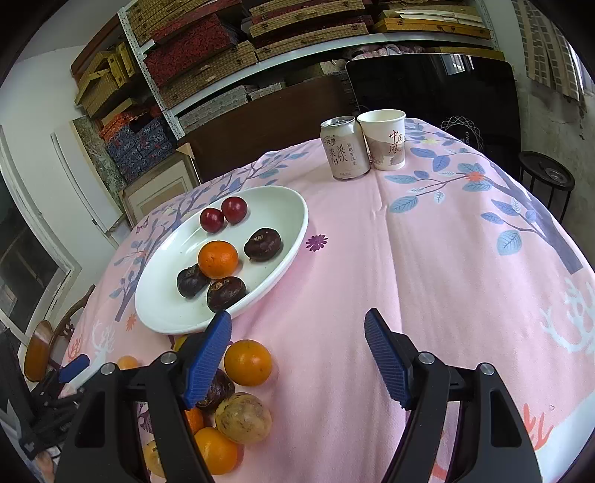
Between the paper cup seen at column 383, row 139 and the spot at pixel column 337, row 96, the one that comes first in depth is the paper cup seen at column 383, row 139.
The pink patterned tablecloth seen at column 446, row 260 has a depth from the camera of 0.173 m.
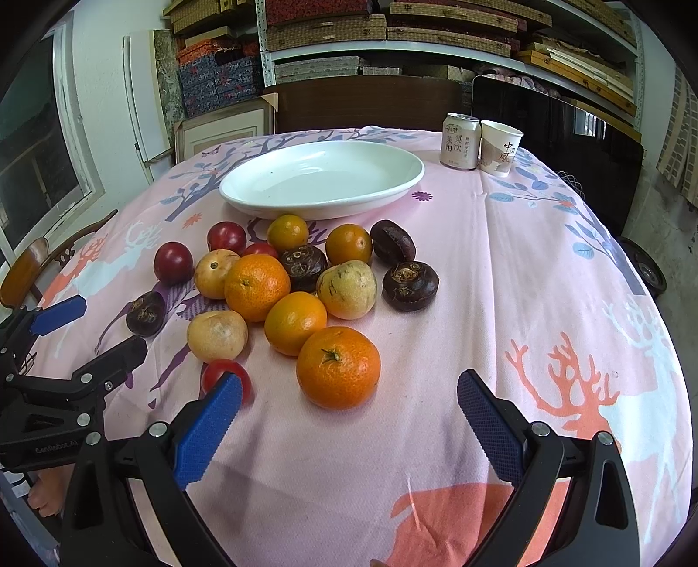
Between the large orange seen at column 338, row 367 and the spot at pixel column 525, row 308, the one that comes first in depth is the large orange seen at column 338, row 367.
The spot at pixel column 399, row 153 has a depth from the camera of 0.347 m.
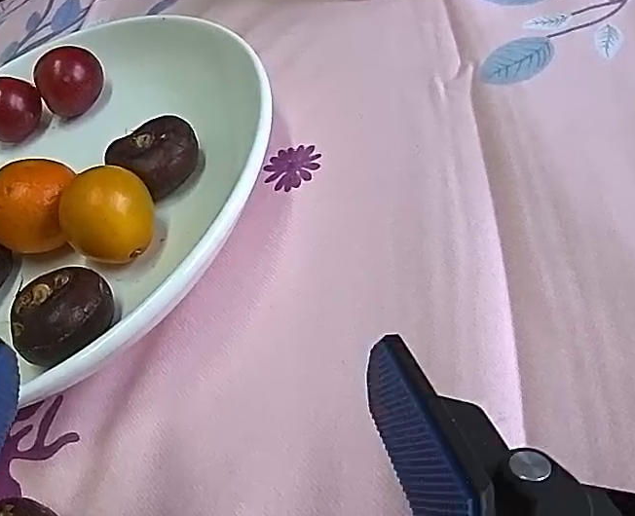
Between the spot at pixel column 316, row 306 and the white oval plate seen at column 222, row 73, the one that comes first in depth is the spot at pixel column 316, row 306.
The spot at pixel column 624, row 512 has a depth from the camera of 0.079 m.
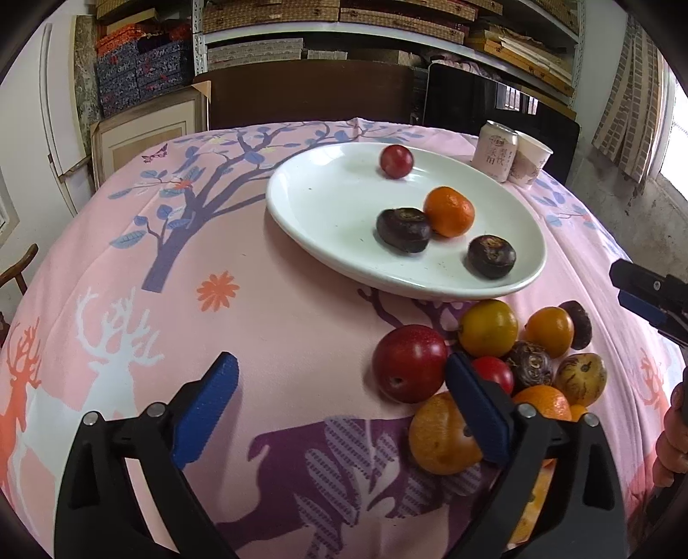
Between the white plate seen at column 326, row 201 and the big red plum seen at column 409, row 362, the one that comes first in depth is the big red plum.
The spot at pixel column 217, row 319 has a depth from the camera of 0.157 m.
